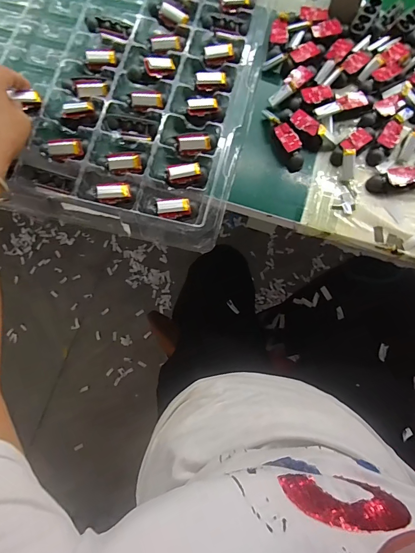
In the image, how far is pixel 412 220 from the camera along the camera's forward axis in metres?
0.405

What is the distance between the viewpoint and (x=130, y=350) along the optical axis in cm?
108.0

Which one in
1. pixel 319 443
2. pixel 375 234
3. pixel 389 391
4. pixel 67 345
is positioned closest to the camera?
pixel 319 443

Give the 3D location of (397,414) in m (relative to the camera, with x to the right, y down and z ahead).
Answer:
(0.335, 0.244, 0.615)

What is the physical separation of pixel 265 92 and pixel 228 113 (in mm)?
86

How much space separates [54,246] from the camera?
1147mm

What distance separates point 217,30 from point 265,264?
78.8 cm

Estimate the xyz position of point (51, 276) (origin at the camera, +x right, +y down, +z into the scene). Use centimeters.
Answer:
(-50.3, 0.1, 112.2)

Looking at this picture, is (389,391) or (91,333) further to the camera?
(91,333)

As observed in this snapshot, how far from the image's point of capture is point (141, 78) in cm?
42.0

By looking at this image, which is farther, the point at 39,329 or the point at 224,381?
the point at 39,329

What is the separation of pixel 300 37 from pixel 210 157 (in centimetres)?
22.1

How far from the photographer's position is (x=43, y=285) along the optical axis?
3.656ft

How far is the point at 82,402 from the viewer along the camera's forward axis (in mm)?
1030

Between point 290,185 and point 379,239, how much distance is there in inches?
4.73

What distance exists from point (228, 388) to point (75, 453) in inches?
30.09

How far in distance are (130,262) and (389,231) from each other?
869mm

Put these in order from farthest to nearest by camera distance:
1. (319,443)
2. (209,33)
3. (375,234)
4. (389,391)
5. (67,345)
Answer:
(67,345) → (389,391) → (209,33) → (375,234) → (319,443)

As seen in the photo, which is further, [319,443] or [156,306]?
[156,306]

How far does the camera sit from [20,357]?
103.7 cm

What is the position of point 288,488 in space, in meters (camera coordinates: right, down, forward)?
(0.061, 0.158, 0.260)

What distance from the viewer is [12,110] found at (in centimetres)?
34.6

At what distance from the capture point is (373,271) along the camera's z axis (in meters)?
0.605
